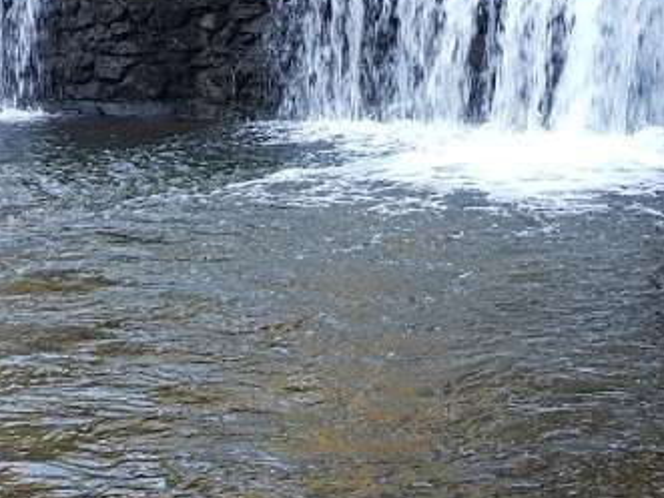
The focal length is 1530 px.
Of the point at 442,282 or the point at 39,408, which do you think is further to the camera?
the point at 442,282

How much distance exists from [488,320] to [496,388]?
0.92m

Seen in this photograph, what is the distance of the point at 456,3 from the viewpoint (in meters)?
11.5

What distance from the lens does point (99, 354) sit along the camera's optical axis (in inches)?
216

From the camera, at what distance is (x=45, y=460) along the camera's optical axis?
4.41 m

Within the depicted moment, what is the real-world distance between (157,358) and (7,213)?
307cm

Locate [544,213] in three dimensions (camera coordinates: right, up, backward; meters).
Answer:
(1.13, 0.19, -8.17)

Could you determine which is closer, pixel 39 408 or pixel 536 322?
pixel 39 408

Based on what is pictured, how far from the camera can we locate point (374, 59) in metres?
12.0

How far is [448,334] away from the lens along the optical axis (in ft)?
19.0

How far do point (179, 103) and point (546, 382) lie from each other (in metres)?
7.93

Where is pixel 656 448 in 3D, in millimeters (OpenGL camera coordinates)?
(949, -582, -4498)

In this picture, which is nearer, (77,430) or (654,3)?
(77,430)

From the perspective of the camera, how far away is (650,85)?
1086 centimetres

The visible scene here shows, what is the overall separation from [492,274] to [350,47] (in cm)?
559

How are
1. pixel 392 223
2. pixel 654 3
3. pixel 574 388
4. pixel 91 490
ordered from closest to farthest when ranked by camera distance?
pixel 91 490, pixel 574 388, pixel 392 223, pixel 654 3

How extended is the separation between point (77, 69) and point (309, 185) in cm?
440

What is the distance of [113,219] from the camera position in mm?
8075

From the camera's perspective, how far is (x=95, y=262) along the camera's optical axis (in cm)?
704

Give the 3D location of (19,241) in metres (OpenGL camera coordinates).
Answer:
(-1.53, 0.04, -7.48)

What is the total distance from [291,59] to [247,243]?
5.11 meters

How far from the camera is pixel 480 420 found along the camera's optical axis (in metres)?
4.75

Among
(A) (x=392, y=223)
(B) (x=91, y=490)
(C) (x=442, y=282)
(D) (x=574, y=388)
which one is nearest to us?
(B) (x=91, y=490)
